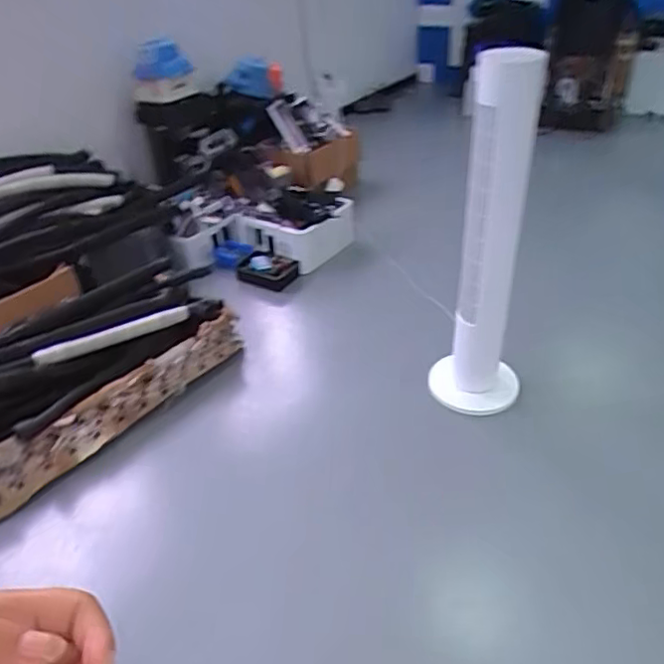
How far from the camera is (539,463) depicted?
188.8cm

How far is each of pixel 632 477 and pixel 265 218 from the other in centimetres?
187.3

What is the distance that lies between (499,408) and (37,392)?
141.4 centimetres

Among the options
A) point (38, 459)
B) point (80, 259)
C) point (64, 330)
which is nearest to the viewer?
point (38, 459)

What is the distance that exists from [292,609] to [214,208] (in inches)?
72.91

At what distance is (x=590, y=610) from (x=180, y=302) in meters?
1.708

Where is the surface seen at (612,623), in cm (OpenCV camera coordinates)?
(86.0, 89.3, 178.4)

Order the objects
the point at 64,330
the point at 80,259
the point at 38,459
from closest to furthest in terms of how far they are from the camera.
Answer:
1. the point at 38,459
2. the point at 64,330
3. the point at 80,259

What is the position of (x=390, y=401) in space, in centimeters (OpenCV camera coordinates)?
(19.7, 23.4, 197.8)

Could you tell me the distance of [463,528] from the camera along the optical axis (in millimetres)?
1873

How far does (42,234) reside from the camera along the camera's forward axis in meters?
2.431

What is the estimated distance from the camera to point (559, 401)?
184.9 cm

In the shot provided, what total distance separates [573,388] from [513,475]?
1.126 ft

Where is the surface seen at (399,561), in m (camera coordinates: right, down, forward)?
(0.215, 0.733, 1.865)

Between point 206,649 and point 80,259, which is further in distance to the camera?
point 80,259

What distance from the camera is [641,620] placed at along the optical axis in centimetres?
177.8

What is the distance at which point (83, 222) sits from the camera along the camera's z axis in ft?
8.042

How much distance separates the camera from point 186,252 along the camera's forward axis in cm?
288.1

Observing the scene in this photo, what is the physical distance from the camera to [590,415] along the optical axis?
72.34 inches

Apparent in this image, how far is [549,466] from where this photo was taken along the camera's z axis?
1882 mm

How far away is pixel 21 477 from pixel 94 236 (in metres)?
1.178

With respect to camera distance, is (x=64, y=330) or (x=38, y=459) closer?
(x=38, y=459)

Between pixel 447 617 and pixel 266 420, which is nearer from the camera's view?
pixel 447 617
